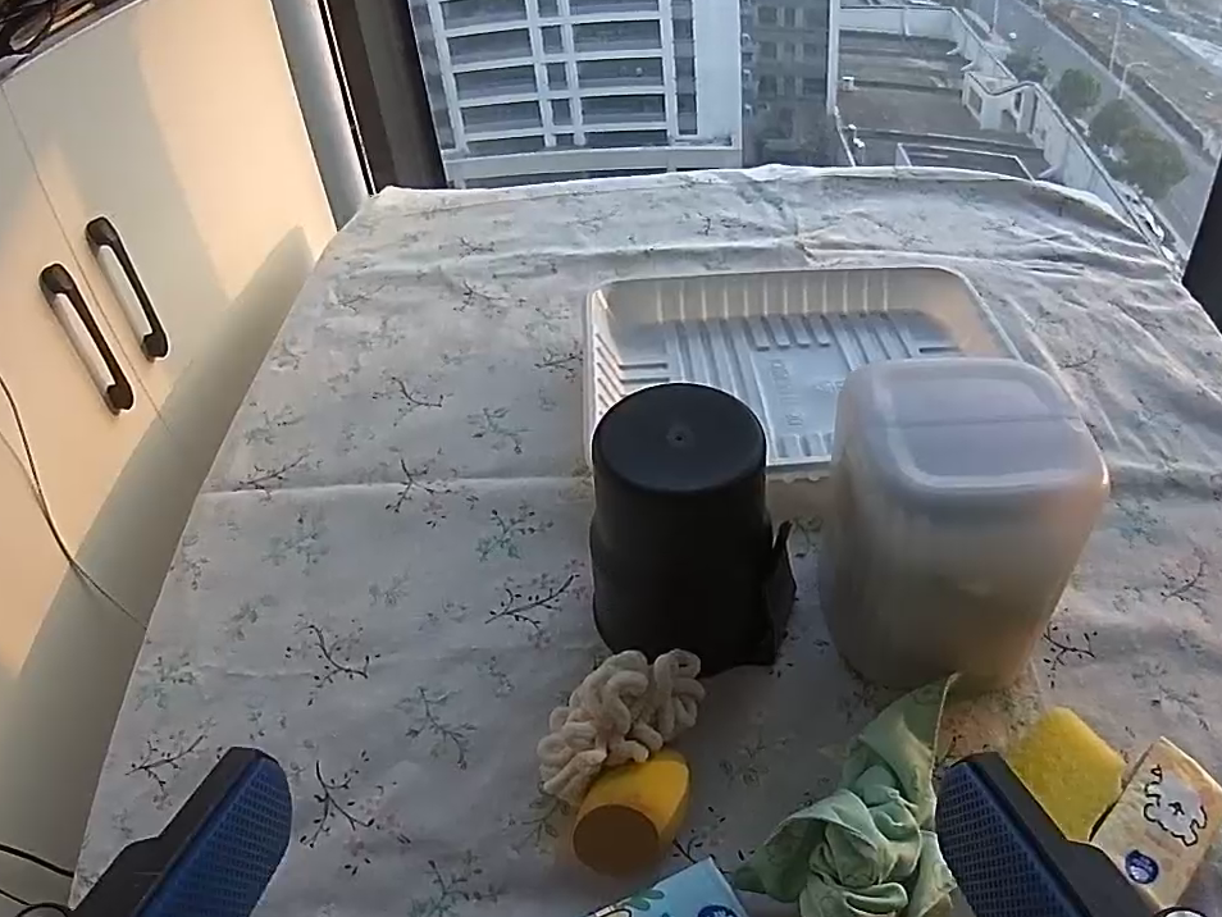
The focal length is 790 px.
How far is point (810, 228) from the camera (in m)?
0.62
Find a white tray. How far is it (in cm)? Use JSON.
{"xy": [616, 333], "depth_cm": 53.4}
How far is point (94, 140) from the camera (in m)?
0.44
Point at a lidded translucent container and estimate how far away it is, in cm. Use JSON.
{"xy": [954, 516], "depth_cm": 27.0}
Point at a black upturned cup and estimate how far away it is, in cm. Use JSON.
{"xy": [680, 512], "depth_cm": 29.6}
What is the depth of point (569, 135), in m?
0.99
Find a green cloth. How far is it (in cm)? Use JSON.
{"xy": [852, 843], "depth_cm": 24.6}
